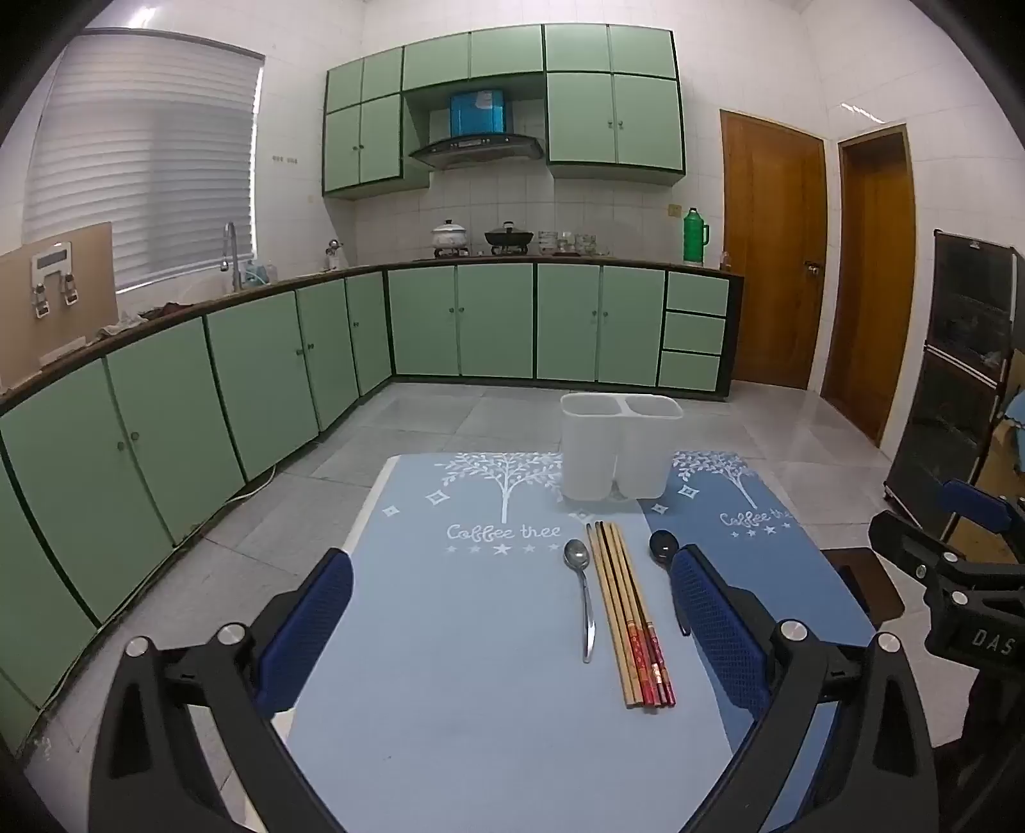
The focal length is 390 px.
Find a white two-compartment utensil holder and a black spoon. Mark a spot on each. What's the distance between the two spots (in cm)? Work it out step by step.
White two-compartment utensil holder: at (621, 437), depth ≈ 46.8 cm
Black spoon: at (664, 544), depth ≈ 40.2 cm
Difference in the image plane ≈ 12.4 cm
Depth difference = 46.8 - 40.2 = 6.6 cm
Straight-line distance = sqrt(difference in the image plane^2 + depth difference^2) = sqrt(12.4^2 + 6.6^2) = 14.0 cm
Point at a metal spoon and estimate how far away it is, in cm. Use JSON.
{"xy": [574, 553], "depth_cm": 40.8}
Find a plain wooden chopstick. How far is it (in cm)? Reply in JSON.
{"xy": [631, 692], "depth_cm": 25.7}
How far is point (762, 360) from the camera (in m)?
2.503
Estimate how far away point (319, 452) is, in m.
1.697
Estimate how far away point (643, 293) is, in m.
2.001
